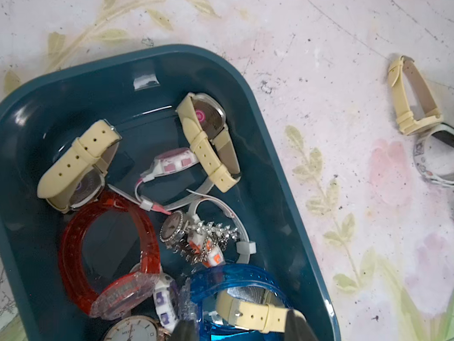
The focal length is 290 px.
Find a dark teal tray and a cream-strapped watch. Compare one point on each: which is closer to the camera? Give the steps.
Dark teal tray: at (55, 106), depth ~ 18.6 cm
Cream-strapped watch: at (404, 68), depth ~ 31.8 cm
Depths: 18.6 < 31.8
Closer: dark teal tray
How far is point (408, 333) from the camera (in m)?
0.283
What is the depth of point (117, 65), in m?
0.179
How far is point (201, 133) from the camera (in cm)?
21.1
